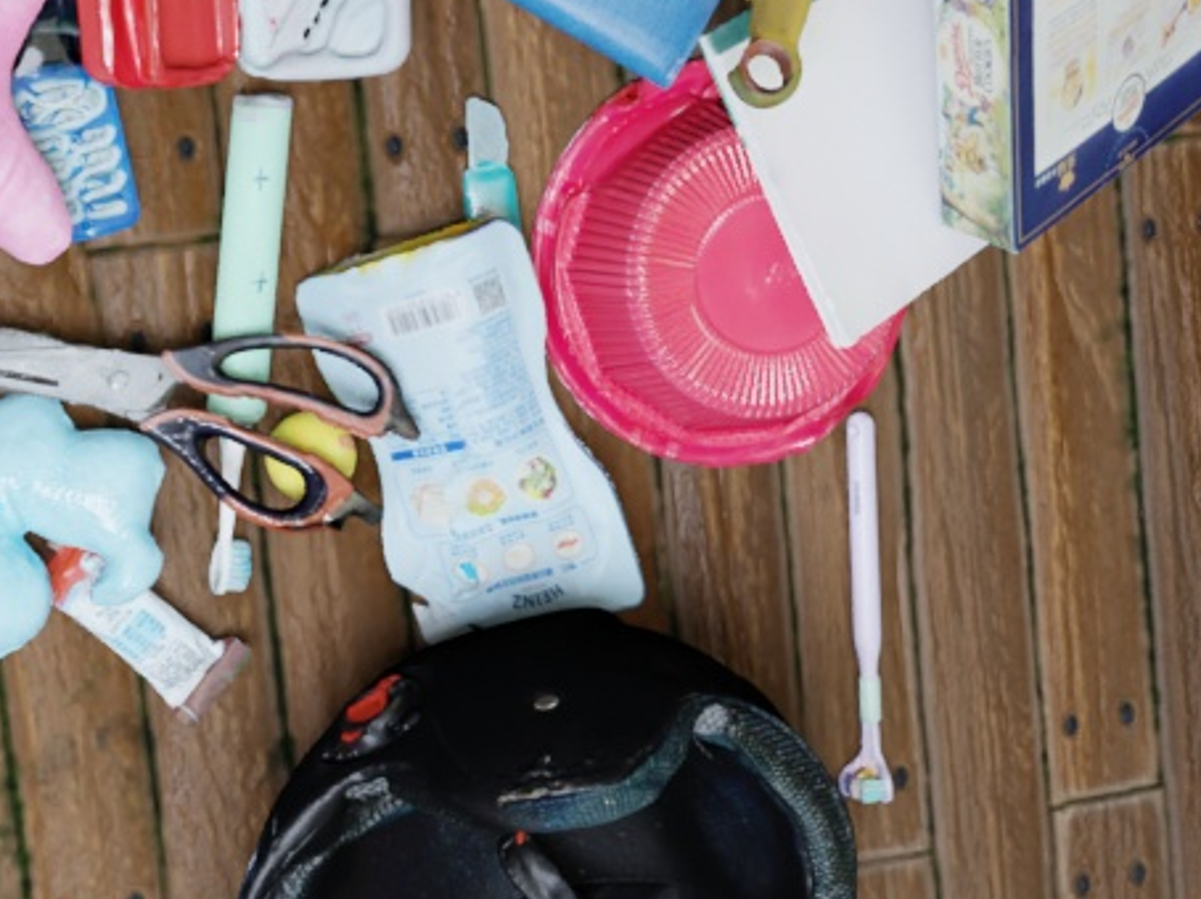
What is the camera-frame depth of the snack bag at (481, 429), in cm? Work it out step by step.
Edges: (406, 243), (538, 615)
Actual size parallel to the image plane ≈ 17.8 cm
Apparent size = √((538 - 406)² + (615 - 243)²) = 395 px
Focal length ≈ 2430 px
Distance = focal length · actual size / apparent size = 2430 · 17.8 / 395 = 109.5 cm
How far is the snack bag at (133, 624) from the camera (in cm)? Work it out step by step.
Edges: (47, 547), (218, 695)
Actual size parallel to the image plane ≈ 10.0 cm
Apparent size = √((218 - 47)² + (695 - 547)²) = 226 px
Distance = focal length · actual size / apparent size = 2430 · 10.0 / 226 = 107.5 cm
